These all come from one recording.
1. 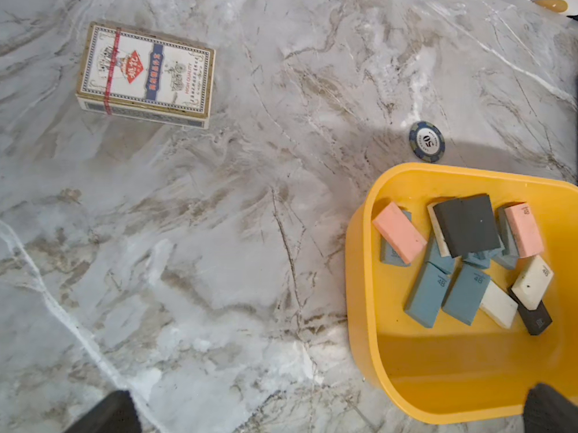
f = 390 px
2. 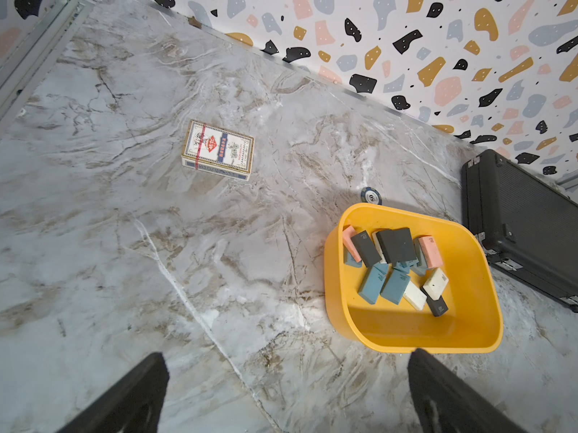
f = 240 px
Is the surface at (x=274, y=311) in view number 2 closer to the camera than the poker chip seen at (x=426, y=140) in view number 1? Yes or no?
yes
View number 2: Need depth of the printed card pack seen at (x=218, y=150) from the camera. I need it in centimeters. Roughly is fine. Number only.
33
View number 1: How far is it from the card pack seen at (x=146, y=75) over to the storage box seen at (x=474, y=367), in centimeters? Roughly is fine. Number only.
34
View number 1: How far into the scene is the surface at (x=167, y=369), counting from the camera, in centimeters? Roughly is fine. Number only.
27
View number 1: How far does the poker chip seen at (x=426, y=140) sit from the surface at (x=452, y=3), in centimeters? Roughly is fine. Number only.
18
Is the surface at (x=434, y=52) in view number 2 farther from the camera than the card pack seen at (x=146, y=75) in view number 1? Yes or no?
yes
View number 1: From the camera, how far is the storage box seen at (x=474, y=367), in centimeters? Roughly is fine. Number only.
32
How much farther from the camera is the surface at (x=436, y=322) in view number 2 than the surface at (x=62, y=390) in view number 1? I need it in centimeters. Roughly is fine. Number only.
10
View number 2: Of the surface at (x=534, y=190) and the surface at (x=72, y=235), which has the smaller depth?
surface at (x=72, y=235)
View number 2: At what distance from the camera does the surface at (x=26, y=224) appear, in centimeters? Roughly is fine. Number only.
24
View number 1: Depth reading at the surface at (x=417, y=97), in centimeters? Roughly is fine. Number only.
38
